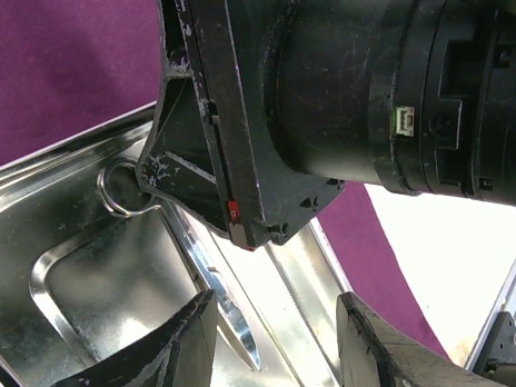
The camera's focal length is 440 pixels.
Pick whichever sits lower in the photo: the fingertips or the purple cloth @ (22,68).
The fingertips.
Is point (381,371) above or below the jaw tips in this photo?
Below.
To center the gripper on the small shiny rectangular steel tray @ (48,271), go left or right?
left
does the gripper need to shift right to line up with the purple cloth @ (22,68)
No.
